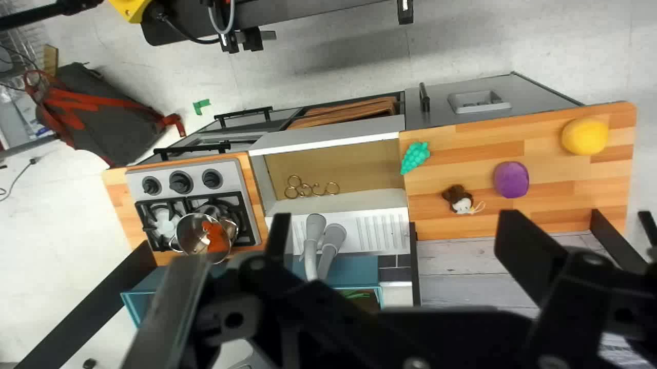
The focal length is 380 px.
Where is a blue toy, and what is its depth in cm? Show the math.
Position in the image: (416, 155)
Edge pixels: (400, 170), (427, 143)
Apparent size = sqrt((427 - 400)**2 + (170 - 143)**2) = 38 px
True size ~ 7.4 cm
Depth = focal length * true size / apparent size = 380 * 7.4 / 38 = 74.0 cm
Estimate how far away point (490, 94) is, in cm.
89.5
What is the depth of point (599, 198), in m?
0.699
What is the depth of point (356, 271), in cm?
80.5
